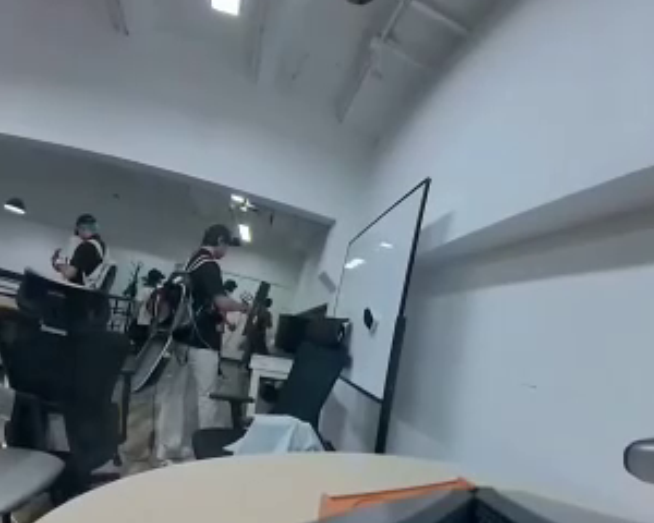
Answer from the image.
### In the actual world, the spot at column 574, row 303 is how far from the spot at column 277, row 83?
339.9 centimeters

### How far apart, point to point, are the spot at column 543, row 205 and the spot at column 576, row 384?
49.8 centimeters

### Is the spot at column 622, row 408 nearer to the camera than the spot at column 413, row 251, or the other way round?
the spot at column 622, row 408

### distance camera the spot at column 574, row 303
70.9 centimeters

